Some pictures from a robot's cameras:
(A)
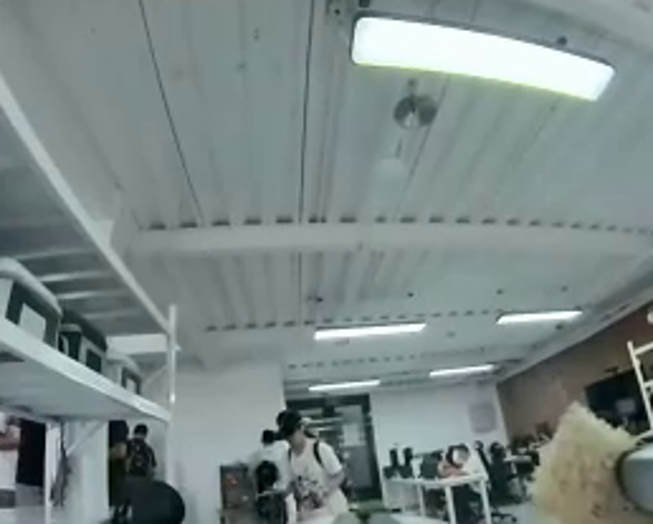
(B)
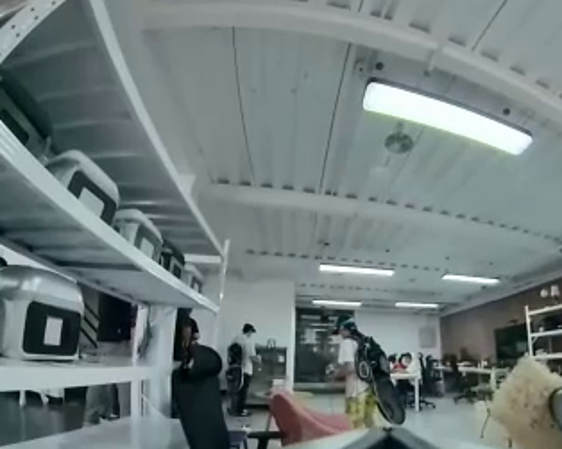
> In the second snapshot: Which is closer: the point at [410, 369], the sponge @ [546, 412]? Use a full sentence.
Measured from the camera, the closer of the point at [410, 369] and the sponge @ [546, 412] is the sponge @ [546, 412].
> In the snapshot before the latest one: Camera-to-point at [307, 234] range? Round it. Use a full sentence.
The camera is separated from the point at [307, 234] by 2.9 meters.
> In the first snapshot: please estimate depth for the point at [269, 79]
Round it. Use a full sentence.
The picture puts the point at [269, 79] at a depth of 1.9 meters.
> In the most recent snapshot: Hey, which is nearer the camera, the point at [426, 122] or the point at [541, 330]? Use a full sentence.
Comparing the point at [426, 122] with the point at [541, 330], the nearer to the camera is the point at [426, 122].
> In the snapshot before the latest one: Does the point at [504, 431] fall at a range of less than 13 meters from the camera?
yes
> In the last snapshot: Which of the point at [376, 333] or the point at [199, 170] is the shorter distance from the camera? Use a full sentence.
Weighing the point at [376, 333] against the point at [199, 170] for camera distance, the nearer is the point at [199, 170].
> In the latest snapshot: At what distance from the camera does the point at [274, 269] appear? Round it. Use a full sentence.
Judging by eye, the point at [274, 269] is 5.4 meters from the camera.
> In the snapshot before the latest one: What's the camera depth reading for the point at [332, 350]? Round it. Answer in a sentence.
The camera's distance to the point at [332, 350] comes out to 5.5 meters.
